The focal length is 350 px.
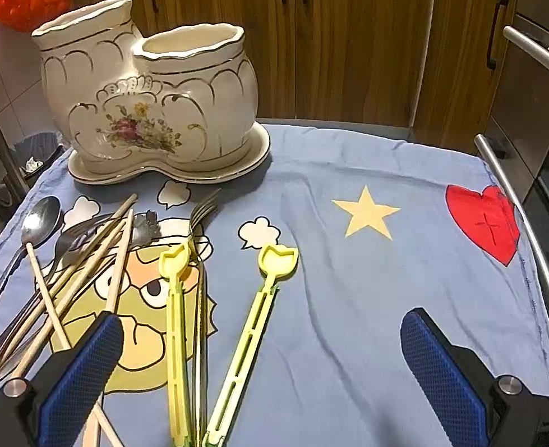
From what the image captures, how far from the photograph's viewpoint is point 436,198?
262 millimetres

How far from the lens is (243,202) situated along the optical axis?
266 mm

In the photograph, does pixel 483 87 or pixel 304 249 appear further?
pixel 483 87

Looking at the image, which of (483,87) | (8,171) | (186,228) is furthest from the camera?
(483,87)

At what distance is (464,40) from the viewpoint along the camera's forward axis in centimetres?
61.8

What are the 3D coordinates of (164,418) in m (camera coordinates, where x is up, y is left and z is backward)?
(-0.102, 0.056, -0.153)

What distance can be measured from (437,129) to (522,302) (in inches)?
31.06

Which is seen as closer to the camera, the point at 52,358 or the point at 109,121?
the point at 52,358

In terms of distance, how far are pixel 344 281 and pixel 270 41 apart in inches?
37.30

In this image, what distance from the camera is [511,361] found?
6.36 inches

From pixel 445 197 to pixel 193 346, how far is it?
0.223 meters

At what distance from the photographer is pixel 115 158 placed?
0.257m

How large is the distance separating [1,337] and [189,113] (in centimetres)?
20.7

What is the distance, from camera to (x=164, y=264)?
0.225 metres

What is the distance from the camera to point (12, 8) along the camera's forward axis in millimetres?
566

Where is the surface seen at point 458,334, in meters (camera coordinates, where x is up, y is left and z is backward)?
(-0.067, -0.111, -0.179)

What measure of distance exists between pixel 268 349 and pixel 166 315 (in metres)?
0.064

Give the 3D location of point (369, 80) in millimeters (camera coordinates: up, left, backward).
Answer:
(454, -309, -1009)

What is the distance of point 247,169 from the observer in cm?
26.2

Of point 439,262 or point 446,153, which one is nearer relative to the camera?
point 439,262

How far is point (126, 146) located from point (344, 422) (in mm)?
242

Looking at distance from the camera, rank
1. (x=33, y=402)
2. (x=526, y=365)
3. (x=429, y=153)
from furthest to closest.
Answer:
(x=429, y=153), (x=526, y=365), (x=33, y=402)

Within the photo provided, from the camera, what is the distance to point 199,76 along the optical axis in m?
0.204
